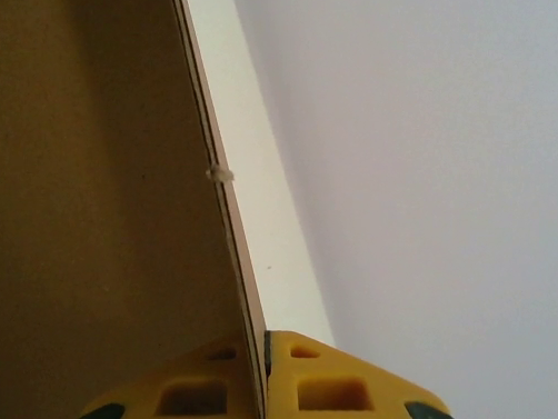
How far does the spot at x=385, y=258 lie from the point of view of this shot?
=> The camera is 505 mm from the spot at x=385, y=258.
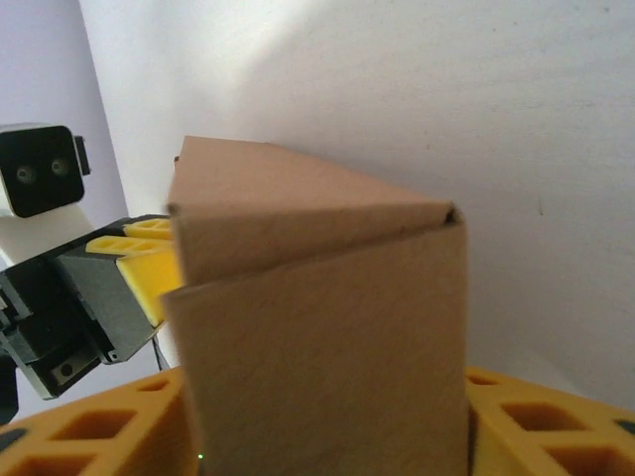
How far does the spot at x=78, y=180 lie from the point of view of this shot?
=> The camera is 198 mm from the spot at x=78, y=180.
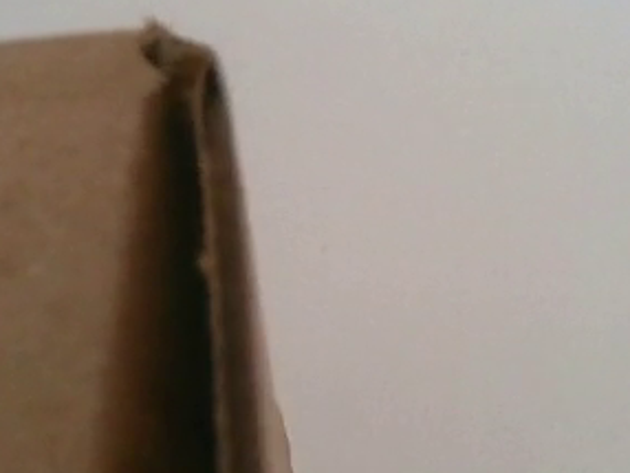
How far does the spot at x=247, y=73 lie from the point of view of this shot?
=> The camera is 280 mm from the spot at x=247, y=73.
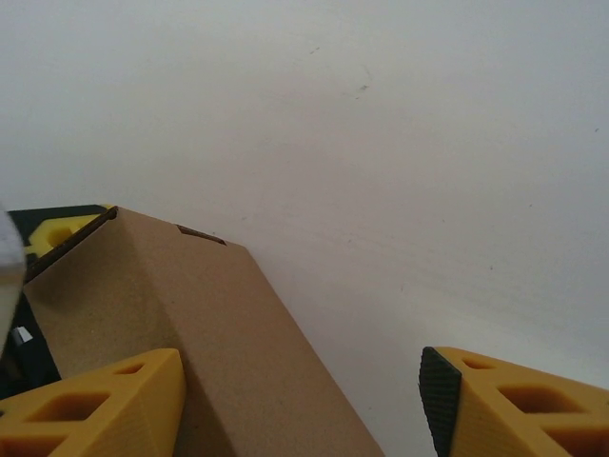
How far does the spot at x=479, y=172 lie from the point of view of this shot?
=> The camera is 184 mm from the spot at x=479, y=172.
